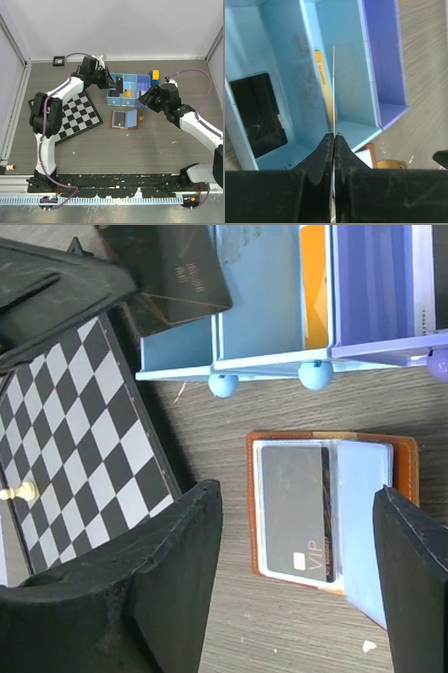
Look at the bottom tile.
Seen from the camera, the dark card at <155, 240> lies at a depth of 245 millimetres.
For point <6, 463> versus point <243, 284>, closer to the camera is point <243, 284>.
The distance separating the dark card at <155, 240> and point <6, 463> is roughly 461 millimetres.
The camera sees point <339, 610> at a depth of 304 millimetres.
